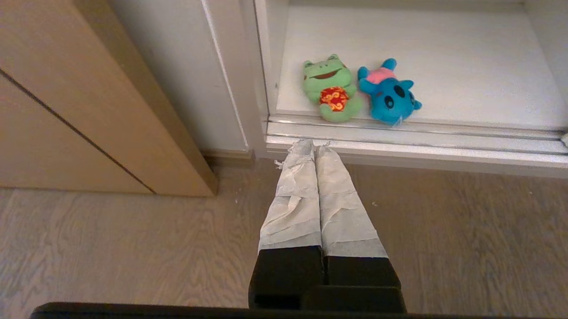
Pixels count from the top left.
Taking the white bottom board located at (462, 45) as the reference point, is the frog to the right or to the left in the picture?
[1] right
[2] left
2
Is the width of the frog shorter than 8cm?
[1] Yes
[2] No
2
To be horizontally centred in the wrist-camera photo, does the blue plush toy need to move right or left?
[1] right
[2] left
2
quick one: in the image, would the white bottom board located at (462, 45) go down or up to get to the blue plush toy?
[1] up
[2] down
2
